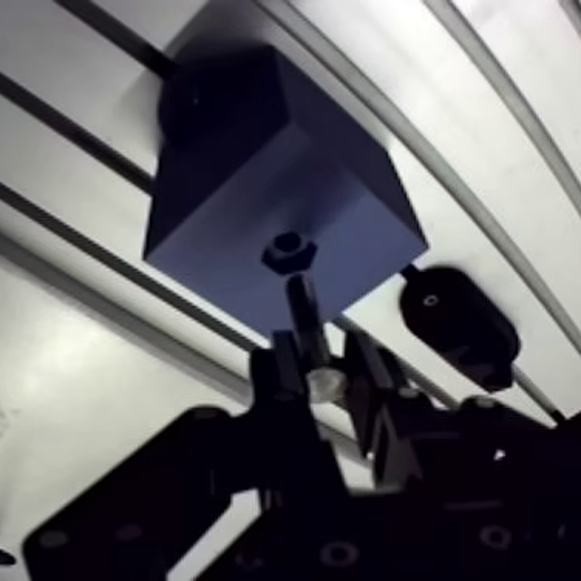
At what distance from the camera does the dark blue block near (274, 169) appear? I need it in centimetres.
18.4 centimetres

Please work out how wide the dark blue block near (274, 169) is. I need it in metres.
0.110 metres

